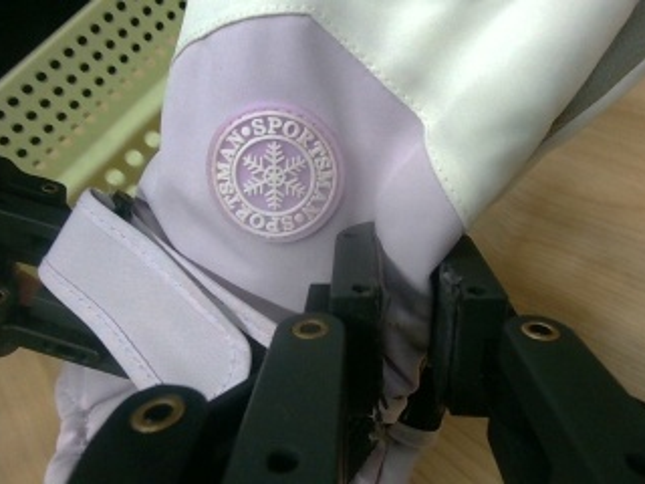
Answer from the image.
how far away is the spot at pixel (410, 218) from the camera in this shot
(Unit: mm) 90
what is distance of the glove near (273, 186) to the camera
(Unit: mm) 92
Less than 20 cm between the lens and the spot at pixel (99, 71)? no
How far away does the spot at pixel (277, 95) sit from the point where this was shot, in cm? 9
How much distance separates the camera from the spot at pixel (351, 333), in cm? 8
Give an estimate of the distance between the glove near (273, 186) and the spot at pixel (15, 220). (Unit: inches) 4
